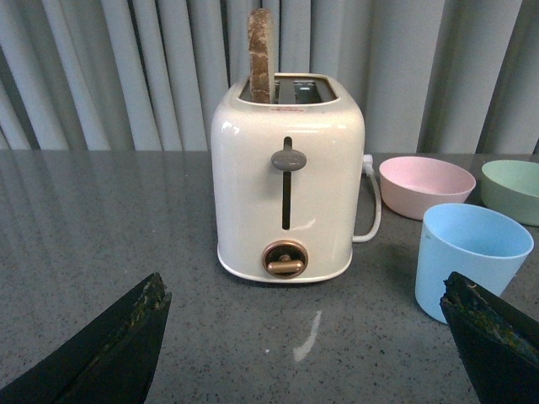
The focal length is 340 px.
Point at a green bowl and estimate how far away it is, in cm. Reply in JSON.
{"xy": [506, 174], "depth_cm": 46.9}
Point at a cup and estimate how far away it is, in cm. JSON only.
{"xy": [472, 240], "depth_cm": 29.1}
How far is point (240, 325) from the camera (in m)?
0.27
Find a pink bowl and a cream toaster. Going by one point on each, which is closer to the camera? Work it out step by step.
Pink bowl: pixel (416, 183), depth ≈ 48.0 cm
Cream toaster: pixel (287, 156), depth ≈ 22.0 cm
Comparison: 22.0 < 48.0
Answer: cream toaster
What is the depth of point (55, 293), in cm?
30.0
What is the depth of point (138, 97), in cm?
57.0
